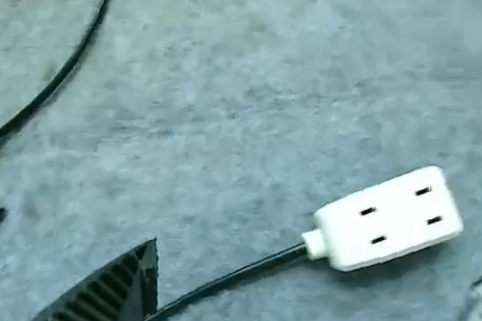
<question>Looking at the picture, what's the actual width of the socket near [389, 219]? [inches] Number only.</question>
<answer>1.1</answer>
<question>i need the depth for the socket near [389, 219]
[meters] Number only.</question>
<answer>0.183</answer>
